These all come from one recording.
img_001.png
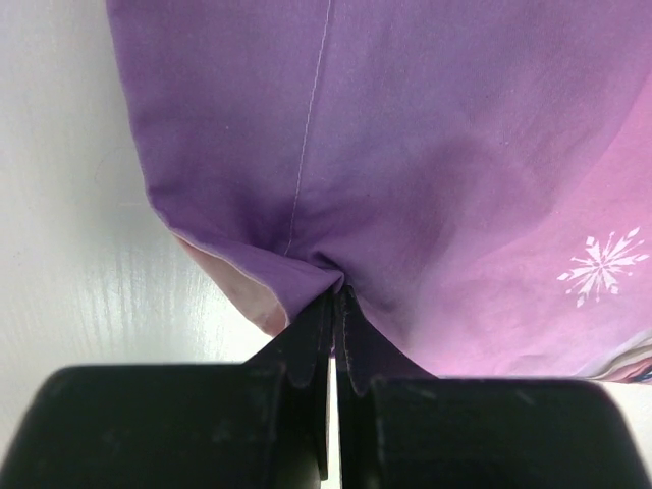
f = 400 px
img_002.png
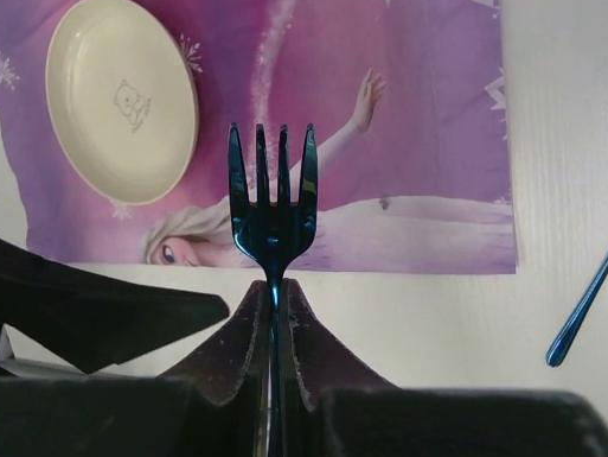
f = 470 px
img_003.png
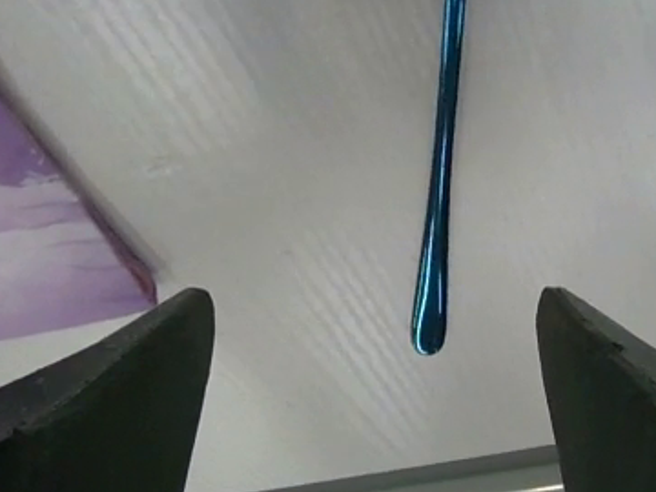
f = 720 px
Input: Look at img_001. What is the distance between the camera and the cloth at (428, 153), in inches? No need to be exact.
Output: Maybe 5 in.
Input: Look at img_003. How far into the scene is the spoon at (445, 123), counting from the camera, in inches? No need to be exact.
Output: It's 7 in away.
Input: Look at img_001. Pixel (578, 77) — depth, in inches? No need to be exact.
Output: Looks like 4 in.
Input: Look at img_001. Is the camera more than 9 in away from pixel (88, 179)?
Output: No.
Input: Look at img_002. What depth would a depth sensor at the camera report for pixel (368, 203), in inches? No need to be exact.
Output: About 15 in.
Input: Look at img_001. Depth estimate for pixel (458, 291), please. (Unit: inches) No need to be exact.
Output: Looks like 6 in.
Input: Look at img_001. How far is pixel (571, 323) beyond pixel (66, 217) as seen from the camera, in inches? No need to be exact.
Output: Roughly 2 in farther from the camera.
